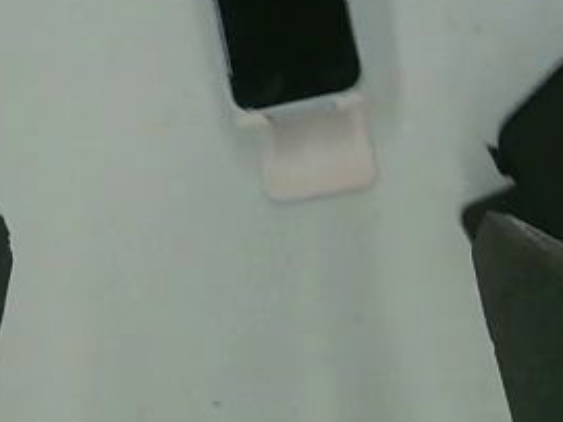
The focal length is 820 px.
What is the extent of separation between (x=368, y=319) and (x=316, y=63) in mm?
138

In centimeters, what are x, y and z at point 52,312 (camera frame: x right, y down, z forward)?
(-13.3, 5.9, 47.2)

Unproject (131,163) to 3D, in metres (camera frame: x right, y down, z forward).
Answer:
(-0.094, -0.030, 0.505)

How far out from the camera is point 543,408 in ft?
0.399

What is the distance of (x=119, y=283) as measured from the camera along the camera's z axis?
1.552 ft

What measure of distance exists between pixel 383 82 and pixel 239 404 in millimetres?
209

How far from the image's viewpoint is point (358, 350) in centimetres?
43.5

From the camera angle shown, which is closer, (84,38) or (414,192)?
(414,192)

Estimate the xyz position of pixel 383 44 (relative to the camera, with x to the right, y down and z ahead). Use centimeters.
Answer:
(6.4, -10.5, 51.0)

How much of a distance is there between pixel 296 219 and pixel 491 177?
11.2 cm

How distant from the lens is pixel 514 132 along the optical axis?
389 millimetres

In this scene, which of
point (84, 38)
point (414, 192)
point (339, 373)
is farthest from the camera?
point (84, 38)

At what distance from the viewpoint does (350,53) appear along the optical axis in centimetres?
40.4

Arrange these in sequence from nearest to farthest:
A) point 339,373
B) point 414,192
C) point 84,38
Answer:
point 339,373 < point 414,192 < point 84,38

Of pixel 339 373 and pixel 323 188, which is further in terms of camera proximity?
pixel 323 188

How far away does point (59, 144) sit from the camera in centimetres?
52.0

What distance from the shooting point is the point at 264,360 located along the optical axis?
440 mm

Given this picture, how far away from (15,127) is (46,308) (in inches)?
5.20

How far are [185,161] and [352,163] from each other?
103 mm

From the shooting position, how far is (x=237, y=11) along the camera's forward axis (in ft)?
1.329

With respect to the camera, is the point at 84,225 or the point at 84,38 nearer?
the point at 84,225

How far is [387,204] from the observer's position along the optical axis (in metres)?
0.465

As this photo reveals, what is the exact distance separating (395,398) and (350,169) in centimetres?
13.1
